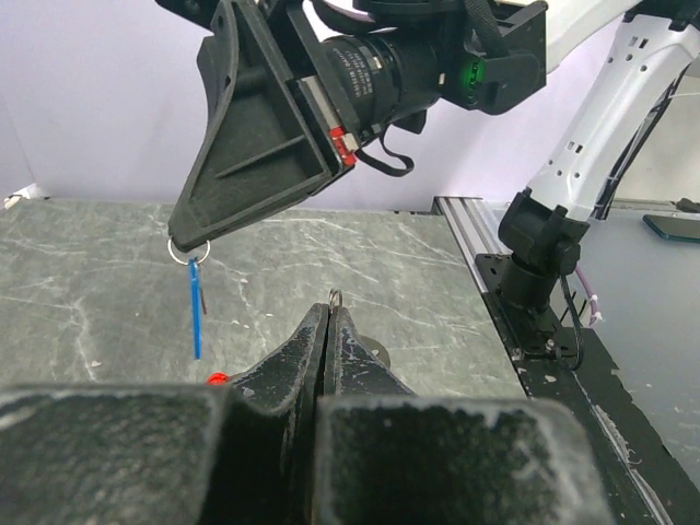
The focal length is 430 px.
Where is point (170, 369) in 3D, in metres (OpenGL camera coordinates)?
(-0.185, -0.107, -0.440)

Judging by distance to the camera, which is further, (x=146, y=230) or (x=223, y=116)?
(x=146, y=230)

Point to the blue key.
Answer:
(196, 314)

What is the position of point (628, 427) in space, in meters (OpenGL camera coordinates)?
(0.279, -0.162, -0.423)

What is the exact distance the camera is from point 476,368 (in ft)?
1.558

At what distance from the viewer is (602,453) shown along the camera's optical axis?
0.399m

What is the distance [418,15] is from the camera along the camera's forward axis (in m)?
0.248

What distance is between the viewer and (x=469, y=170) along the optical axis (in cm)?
77.5

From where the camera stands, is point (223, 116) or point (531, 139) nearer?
point (223, 116)

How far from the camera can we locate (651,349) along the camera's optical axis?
1.696 feet

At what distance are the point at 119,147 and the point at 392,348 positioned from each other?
568 millimetres

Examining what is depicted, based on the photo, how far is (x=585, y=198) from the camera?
44.8cm

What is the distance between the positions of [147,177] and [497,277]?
0.604 metres

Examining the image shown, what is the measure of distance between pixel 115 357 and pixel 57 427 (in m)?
0.478

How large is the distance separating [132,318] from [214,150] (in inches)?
14.35

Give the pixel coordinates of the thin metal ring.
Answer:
(336,296)

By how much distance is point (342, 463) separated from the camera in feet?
0.103

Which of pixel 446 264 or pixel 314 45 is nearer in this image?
pixel 314 45

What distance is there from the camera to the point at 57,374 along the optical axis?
0.424 metres
